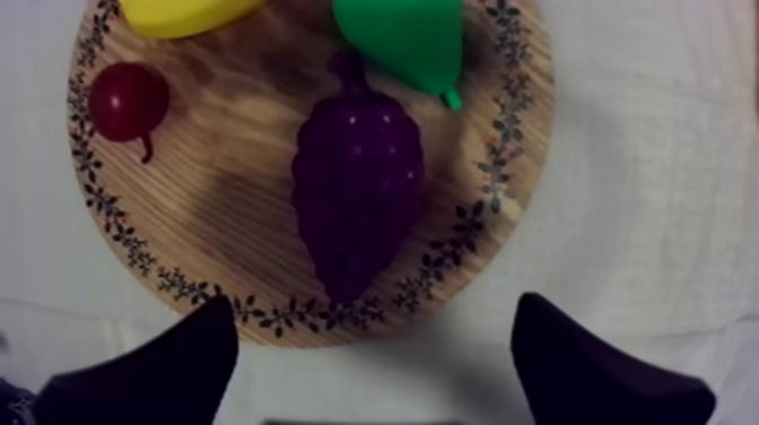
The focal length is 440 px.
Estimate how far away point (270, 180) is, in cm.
24.4
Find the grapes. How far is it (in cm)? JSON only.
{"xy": [357, 192], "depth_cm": 19.6}
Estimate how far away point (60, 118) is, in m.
0.242
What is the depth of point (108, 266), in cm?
26.4
